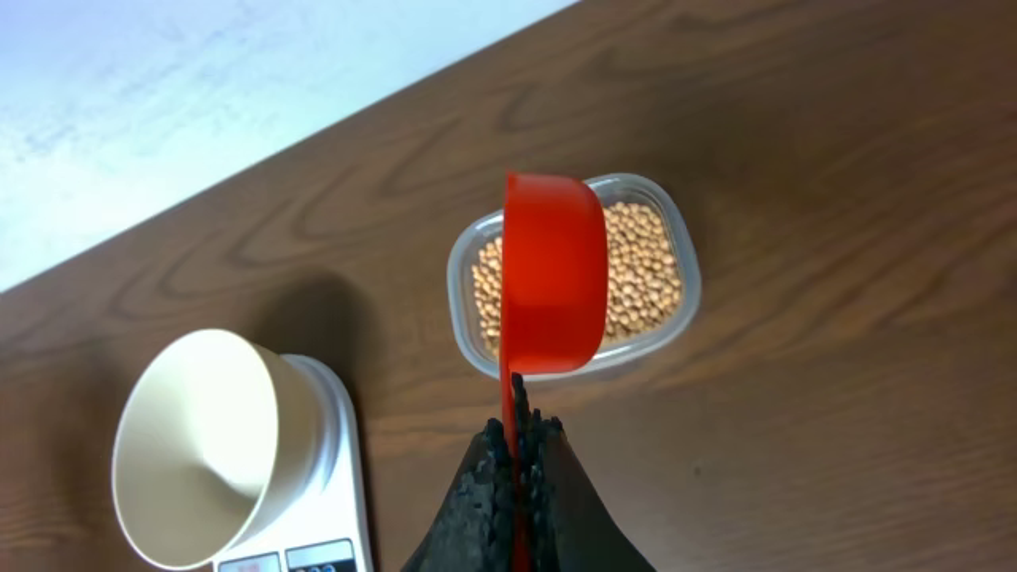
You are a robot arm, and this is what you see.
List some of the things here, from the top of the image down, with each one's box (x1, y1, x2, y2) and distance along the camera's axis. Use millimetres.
- clear container: [447, 173, 701, 381], 339 mm
- white bowl: [111, 329, 324, 570], 443 mm
- white kitchen scale: [213, 354, 373, 572], 405 mm

